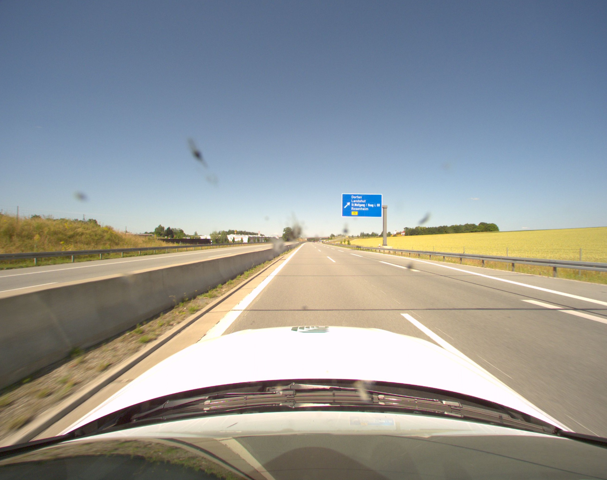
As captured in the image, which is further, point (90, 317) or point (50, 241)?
point (50, 241)

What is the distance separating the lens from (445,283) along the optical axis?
26.8 feet

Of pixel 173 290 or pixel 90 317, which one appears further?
pixel 173 290

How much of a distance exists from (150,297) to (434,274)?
35.5ft

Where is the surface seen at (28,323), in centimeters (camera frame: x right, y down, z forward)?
(-315, 94, 269)

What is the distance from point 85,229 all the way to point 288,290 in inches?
1050

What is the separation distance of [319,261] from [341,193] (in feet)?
81.7

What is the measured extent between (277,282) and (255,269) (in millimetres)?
3806

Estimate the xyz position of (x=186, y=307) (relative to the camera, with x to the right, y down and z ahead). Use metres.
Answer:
(-2.60, 1.48, 5.15)

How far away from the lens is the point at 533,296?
242 inches

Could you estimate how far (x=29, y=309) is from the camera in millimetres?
2697

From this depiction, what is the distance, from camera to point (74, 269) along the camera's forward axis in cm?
1165

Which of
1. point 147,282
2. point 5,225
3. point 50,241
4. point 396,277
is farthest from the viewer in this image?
point 50,241

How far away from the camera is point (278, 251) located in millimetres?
23963

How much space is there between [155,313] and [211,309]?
3.59ft

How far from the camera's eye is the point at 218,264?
26.9 feet

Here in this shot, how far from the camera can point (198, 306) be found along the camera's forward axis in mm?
5222

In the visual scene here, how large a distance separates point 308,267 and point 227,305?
8.11 m

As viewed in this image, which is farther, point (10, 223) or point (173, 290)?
point (10, 223)

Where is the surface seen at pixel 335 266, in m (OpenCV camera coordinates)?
(1.96, 1.55, 13.83)

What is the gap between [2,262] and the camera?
14404 millimetres

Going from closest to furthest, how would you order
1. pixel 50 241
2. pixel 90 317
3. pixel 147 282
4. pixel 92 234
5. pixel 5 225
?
pixel 90 317 < pixel 147 282 < pixel 5 225 < pixel 50 241 < pixel 92 234

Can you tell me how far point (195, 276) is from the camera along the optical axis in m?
6.56
